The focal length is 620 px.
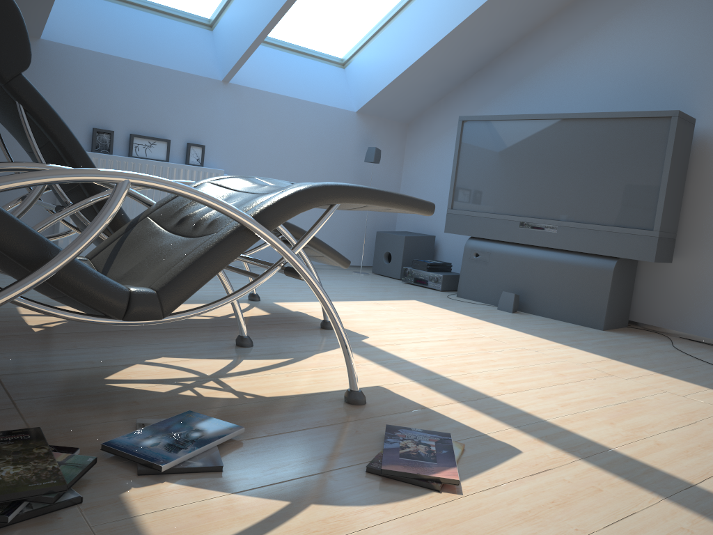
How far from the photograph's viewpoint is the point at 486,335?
3.48 meters

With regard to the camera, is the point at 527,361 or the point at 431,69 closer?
the point at 527,361

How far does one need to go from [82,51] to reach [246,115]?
1324 millimetres

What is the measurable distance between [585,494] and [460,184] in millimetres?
3686

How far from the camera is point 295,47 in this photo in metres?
5.63

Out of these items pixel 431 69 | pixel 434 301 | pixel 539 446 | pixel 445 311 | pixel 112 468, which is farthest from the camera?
pixel 431 69

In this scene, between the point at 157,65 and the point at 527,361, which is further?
the point at 157,65

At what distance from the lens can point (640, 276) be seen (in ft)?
14.4

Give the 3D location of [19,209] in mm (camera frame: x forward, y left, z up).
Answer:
(2019, 1103, 190)

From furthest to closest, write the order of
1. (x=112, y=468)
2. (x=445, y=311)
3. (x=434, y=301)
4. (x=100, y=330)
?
(x=434, y=301) > (x=445, y=311) > (x=100, y=330) > (x=112, y=468)

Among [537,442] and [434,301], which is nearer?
[537,442]

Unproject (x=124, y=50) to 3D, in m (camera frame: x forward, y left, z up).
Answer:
(4.49, 1.68, 1.58)

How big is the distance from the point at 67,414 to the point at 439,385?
1.30m

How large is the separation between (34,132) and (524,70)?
159 inches

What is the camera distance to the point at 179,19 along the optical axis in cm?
494

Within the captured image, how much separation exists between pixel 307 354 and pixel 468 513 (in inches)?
52.5

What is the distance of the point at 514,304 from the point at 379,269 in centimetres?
171

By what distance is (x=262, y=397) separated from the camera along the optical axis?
2.00 metres

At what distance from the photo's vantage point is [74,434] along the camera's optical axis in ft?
5.11

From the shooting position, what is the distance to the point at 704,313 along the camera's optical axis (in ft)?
13.3

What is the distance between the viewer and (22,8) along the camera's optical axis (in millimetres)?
3833

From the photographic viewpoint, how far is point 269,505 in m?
1.31

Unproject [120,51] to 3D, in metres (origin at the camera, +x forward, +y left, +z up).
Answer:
(4.47, 1.70, 1.56)
